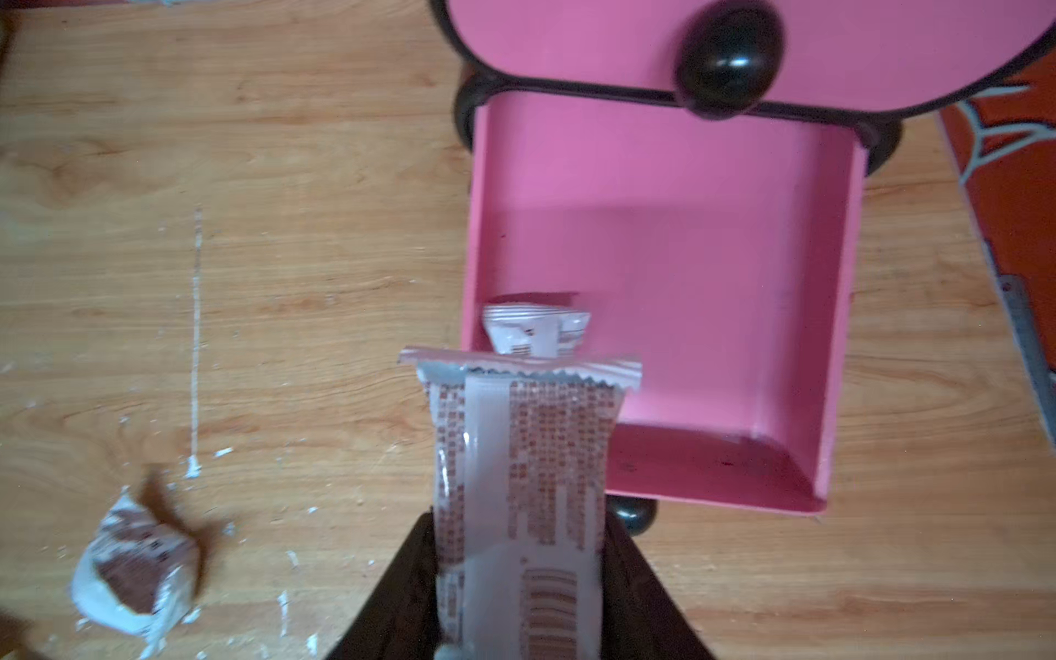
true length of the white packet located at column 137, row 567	6.2 cm
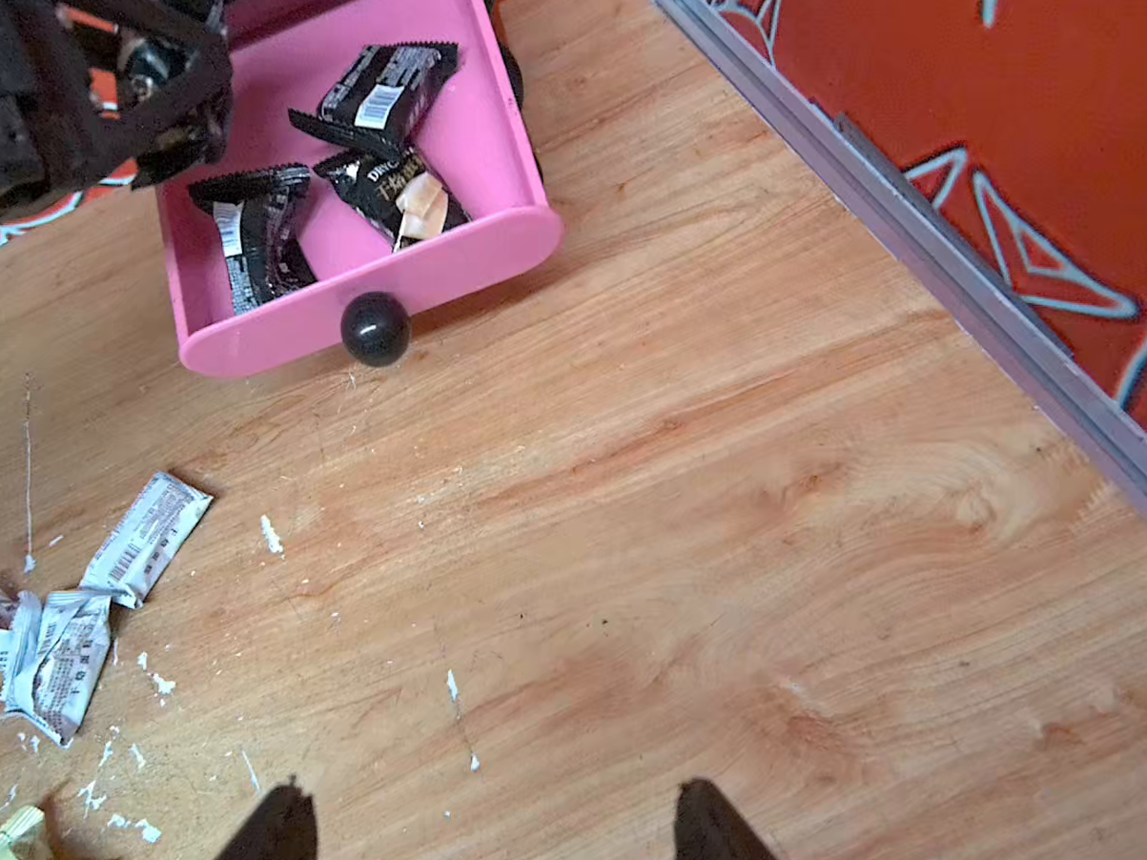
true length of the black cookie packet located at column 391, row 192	5.5 cm
